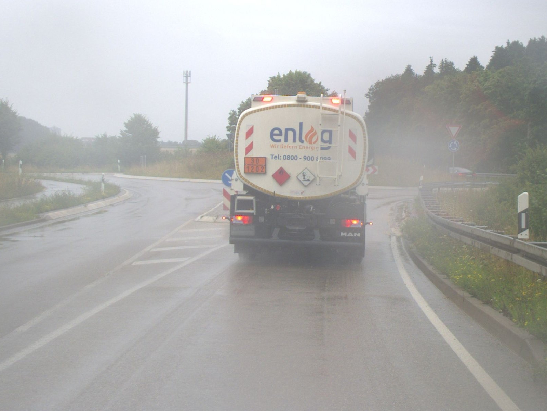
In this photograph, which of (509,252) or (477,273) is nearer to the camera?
(509,252)

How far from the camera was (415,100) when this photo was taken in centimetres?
2044

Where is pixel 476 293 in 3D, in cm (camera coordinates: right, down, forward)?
(247, 106, 1426)

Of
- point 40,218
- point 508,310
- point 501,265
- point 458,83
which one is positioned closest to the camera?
point 508,310

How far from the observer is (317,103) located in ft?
67.6

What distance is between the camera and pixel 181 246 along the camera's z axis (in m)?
20.6

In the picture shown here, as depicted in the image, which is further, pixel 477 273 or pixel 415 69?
pixel 415 69

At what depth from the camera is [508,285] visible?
14.0m

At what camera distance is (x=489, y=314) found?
12849 millimetres

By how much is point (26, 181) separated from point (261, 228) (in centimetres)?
3433

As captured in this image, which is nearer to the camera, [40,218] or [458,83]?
[458,83]

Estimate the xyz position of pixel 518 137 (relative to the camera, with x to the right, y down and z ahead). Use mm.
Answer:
(2902, -794, 13877)

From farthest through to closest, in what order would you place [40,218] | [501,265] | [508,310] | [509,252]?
[40,218]
[501,265]
[509,252]
[508,310]

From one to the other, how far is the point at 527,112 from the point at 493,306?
7.57 ft

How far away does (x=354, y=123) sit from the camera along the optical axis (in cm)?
2053

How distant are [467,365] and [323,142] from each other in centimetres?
1101

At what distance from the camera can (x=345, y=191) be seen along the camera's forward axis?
67.3ft

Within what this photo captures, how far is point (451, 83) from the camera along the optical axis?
20335mm

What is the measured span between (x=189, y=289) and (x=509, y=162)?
803cm

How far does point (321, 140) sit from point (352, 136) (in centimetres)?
55

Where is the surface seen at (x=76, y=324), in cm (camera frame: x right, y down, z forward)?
(-206, 123, 1226)

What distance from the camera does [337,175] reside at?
67.4ft

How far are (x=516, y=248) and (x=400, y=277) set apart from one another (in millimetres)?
6565
